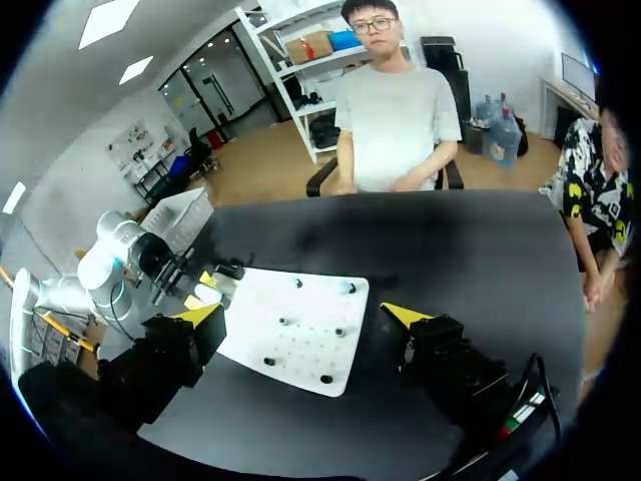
<question>Range to pixel (443, 221)? Round it. Tell me briefly.</question>
<answer>The camera sees pixel (443, 221) at a depth of 0.3 metres.</answer>
<question>Range to pixel (299, 155)? Round it. Tell me briefly.</question>
<answer>The camera sees pixel (299, 155) at a depth of 2.3 metres.</answer>
<question>Range to pixel (237, 160)? Round it. Tell me briefly.</question>
<answer>The camera sees pixel (237, 160) at a depth of 3.0 metres.</answer>
<question>Range to pixel (327, 289)? Round it. Tell me briefly.</question>
<answer>The camera sees pixel (327, 289) at a depth of 0.3 metres.</answer>
<question>Range to pixel (149, 197)? Round it. Tell me briefly.</question>
<answer>The camera sees pixel (149, 197) at a depth of 3.1 metres.</answer>
